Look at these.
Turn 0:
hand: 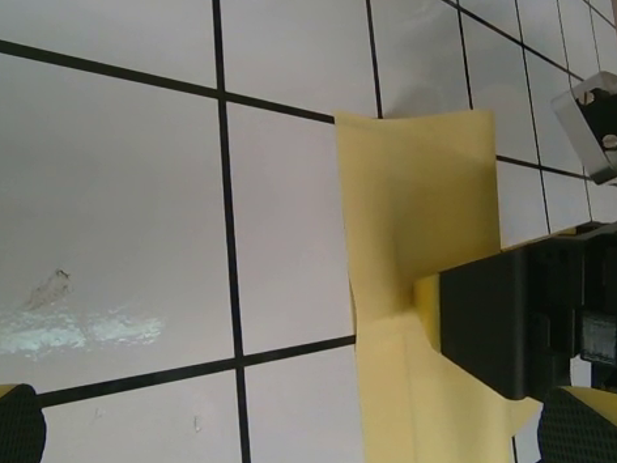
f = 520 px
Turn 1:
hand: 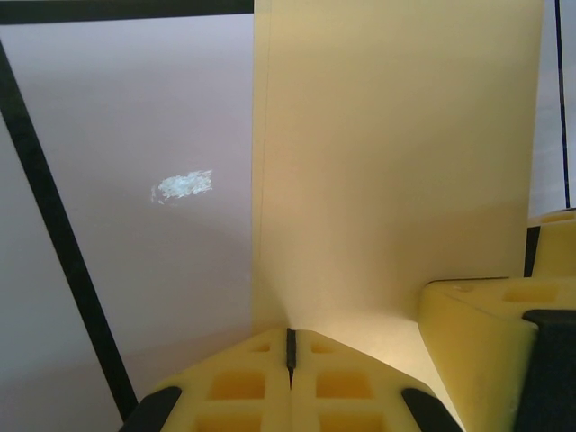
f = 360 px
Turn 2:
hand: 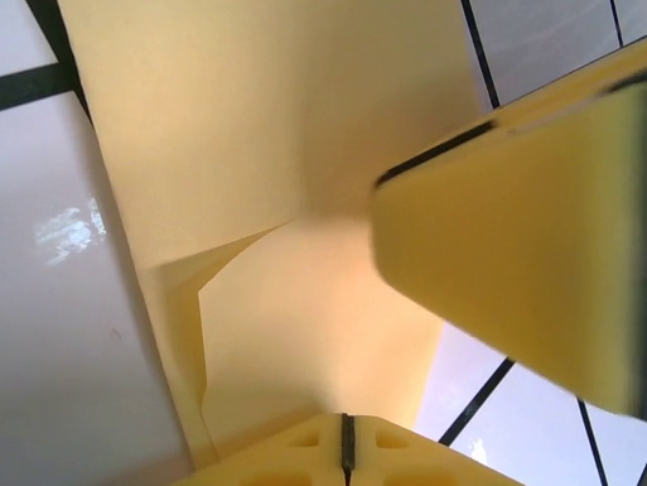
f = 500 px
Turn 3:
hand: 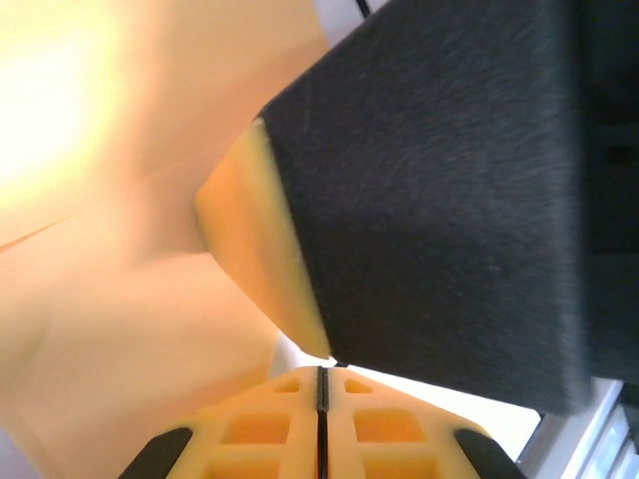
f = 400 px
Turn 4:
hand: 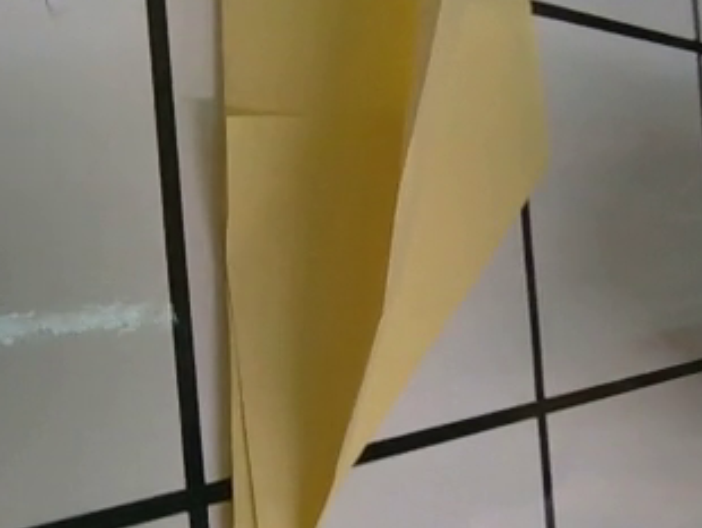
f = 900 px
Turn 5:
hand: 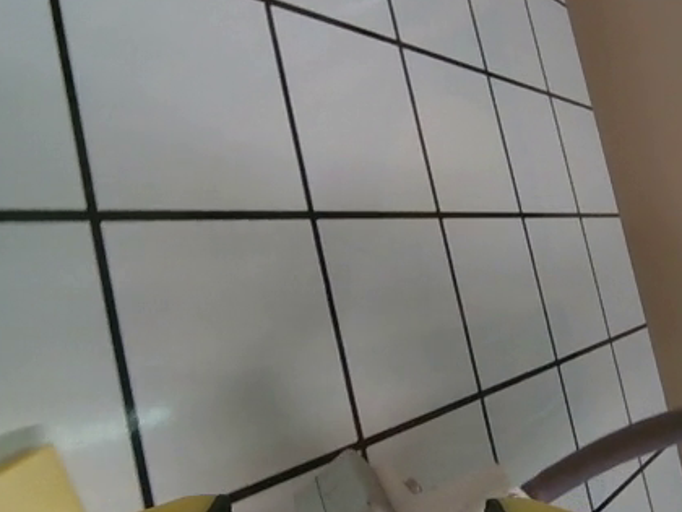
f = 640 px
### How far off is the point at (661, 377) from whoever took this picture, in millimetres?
about 605 mm

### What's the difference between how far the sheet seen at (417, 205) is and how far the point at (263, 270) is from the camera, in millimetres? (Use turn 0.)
about 80 mm

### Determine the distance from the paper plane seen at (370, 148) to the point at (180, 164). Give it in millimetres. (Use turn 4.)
about 46 mm

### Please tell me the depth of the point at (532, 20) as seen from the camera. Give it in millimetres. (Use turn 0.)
about 440 mm

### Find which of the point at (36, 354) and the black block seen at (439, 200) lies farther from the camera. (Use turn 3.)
the point at (36, 354)

